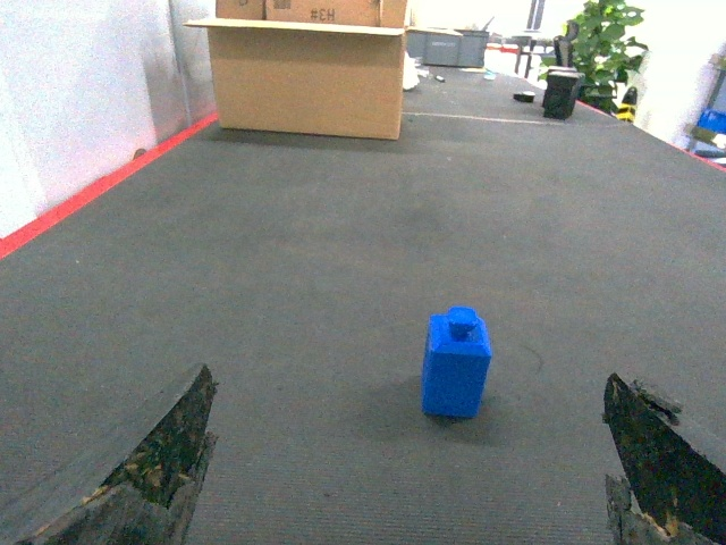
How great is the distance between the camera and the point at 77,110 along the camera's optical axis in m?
0.770

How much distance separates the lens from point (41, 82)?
68.5 cm

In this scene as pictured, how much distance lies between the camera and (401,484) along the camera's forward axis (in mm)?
324

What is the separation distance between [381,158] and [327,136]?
0.211 metres

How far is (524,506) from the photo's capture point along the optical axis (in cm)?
31.4

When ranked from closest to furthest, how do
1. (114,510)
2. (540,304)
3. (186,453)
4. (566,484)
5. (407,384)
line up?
(114,510), (186,453), (566,484), (407,384), (540,304)

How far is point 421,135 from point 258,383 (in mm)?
977

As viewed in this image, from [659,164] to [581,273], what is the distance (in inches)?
28.15

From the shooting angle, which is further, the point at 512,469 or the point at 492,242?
the point at 492,242

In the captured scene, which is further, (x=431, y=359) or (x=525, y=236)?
(x=525, y=236)

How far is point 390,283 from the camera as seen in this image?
55.7 cm

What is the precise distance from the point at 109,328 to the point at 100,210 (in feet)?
1.105

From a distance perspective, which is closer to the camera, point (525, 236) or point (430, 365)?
point (430, 365)

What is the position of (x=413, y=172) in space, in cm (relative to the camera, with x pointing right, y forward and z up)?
(8.1, 94.5, 23.0)

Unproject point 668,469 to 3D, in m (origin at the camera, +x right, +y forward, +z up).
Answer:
(0.051, 0.079, -0.032)

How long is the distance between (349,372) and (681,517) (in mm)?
351

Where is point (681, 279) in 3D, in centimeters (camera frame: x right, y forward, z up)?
(40.4, 60.0, 0.5)

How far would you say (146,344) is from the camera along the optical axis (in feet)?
1.442

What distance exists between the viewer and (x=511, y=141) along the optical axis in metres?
1.222

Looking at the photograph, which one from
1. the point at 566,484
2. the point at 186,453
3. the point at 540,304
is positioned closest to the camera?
the point at 186,453

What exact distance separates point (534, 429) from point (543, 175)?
29.13 inches

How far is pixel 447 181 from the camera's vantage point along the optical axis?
2.970 feet

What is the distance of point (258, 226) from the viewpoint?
2.235ft
